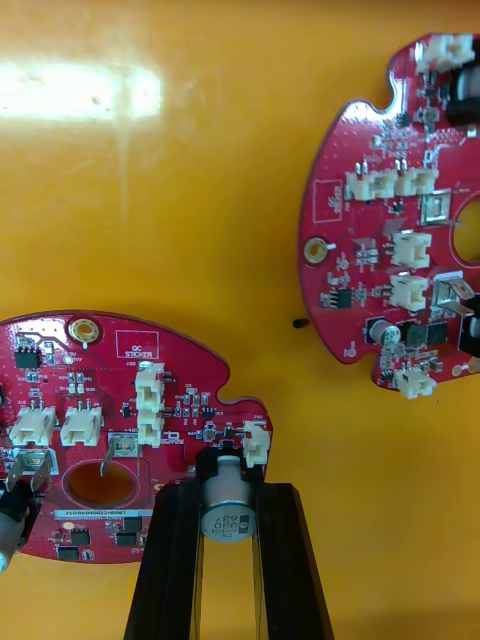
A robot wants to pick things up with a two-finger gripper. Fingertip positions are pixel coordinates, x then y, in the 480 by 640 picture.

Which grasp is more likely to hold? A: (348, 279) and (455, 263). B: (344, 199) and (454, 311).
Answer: A

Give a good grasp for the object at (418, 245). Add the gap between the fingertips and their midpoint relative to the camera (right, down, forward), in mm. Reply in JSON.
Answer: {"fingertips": [[355, 273], [448, 264]], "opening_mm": 28, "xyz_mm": [45, -11, 101]}

